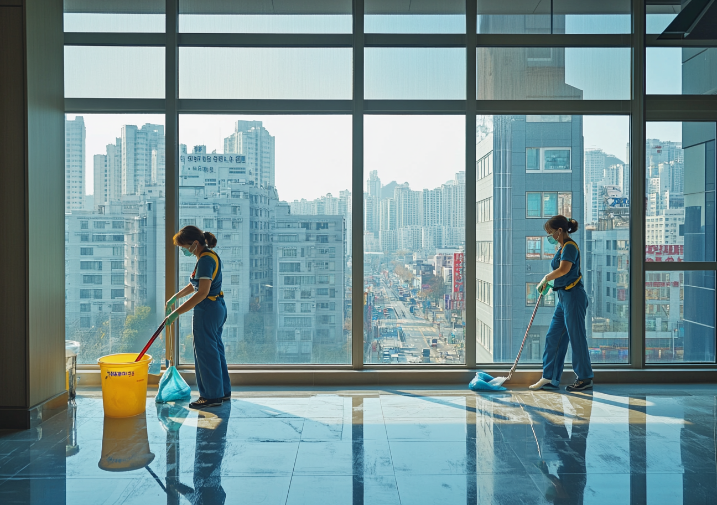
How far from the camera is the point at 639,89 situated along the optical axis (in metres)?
4.51

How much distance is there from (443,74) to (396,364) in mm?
2513

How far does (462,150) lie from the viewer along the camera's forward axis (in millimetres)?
4535

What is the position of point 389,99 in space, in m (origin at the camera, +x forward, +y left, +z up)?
(4.47, -0.27, 1.31)

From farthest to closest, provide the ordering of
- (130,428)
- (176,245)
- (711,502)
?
(176,245), (130,428), (711,502)

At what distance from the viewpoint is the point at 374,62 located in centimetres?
446

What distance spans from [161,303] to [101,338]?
0.58 metres

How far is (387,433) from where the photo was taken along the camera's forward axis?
3164mm

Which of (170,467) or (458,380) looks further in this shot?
(458,380)

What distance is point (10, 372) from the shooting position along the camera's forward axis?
3336 mm

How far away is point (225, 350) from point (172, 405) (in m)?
0.77

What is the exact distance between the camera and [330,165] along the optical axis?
4.50 meters

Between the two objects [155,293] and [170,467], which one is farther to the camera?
[155,293]

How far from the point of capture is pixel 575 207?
179 inches

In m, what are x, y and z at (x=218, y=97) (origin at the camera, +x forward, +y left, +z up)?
(4.45, 1.19, 1.32)

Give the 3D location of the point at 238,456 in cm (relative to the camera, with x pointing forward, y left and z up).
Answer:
(280, 64, -109)

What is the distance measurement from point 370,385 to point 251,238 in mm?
1601

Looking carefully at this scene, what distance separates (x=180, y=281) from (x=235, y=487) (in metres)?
2.42

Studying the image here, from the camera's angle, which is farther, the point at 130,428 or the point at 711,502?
the point at 130,428

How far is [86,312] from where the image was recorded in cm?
443

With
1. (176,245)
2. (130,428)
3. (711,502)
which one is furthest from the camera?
(176,245)

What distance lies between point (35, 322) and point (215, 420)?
1345 mm

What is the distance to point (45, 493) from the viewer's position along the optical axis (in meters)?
2.38
